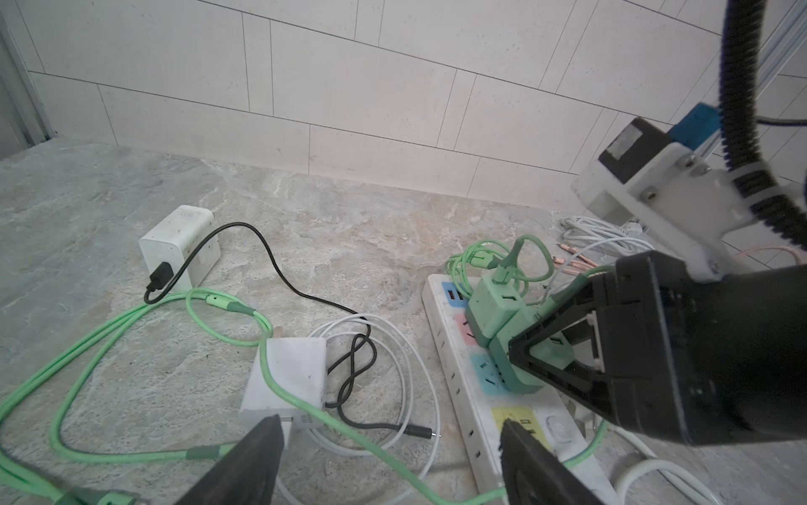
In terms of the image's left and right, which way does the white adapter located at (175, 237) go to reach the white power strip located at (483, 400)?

Right

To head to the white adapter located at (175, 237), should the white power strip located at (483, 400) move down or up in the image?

Up

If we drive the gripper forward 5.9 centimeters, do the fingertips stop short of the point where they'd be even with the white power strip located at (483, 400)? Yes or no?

Yes

